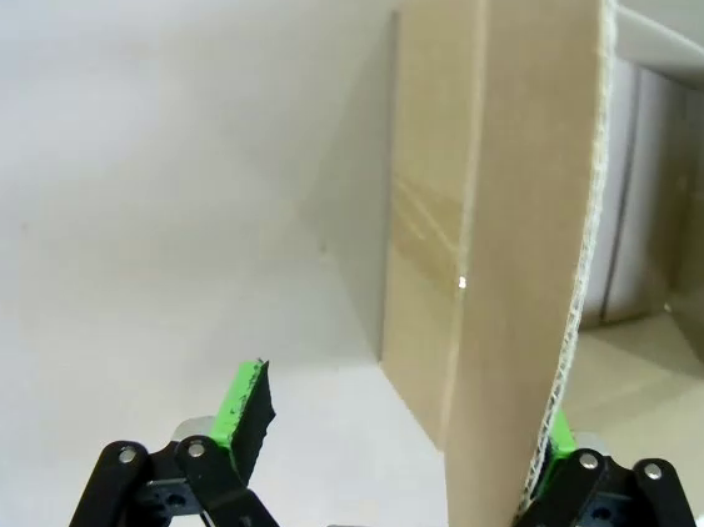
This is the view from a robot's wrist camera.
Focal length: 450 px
<question>Checking: how far is the surface at (10,390) from the surface at (174,267) in centimeters? Digits only.</question>
<answer>16.0</answer>
<question>Find the depth of the surface at (174,267). In centimeters, please. Digits only.</question>
<answer>26.5</answer>
<question>Depth check: which is nearer the camera, the surface at (433,171) or the surface at (394,71)?</question>
<answer>surface at (433,171)</answer>
